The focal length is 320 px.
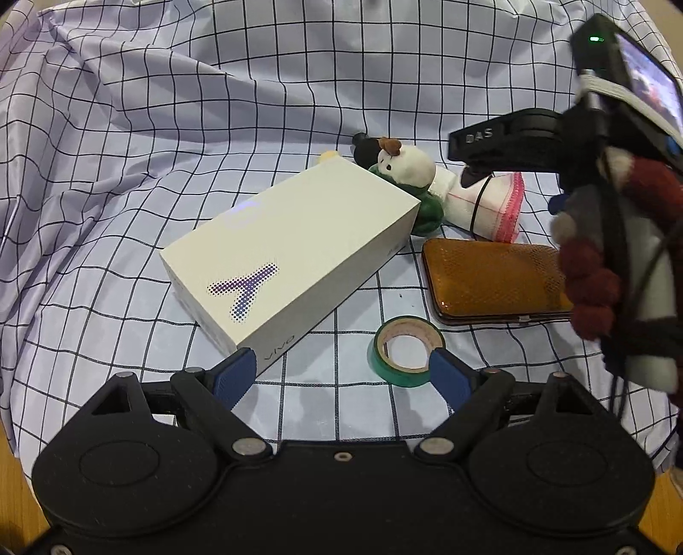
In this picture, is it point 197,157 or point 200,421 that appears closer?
point 200,421

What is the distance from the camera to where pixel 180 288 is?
0.606 feet

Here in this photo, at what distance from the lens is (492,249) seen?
259 millimetres

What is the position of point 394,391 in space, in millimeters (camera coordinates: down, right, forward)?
(71, 31, 192)

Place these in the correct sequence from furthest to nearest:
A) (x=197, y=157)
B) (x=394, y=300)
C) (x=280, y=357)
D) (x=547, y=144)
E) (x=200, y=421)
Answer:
(x=197, y=157)
(x=394, y=300)
(x=280, y=357)
(x=547, y=144)
(x=200, y=421)

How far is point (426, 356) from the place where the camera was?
0.208 meters

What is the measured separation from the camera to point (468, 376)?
0.325 ft

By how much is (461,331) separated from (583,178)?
0.457ft

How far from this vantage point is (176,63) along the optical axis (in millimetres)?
261

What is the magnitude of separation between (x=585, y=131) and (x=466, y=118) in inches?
11.89

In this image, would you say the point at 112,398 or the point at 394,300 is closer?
the point at 112,398

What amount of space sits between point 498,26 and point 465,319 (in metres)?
0.372

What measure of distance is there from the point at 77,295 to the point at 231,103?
0.268 m

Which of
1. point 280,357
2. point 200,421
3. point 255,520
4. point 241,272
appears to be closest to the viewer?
point 255,520

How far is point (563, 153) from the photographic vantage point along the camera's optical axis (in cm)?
13.0

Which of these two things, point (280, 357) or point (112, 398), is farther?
point (280, 357)

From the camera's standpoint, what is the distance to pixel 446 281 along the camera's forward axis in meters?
0.236

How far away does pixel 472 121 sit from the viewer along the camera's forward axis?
1.220 ft

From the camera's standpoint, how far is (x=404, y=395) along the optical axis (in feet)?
0.620

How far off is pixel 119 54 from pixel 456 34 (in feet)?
1.352

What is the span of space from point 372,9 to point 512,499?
422mm

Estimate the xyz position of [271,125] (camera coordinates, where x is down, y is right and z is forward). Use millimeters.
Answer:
(-189, -91, 355)

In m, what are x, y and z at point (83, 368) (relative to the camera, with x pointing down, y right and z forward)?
(0.069, -0.201, 0.176)
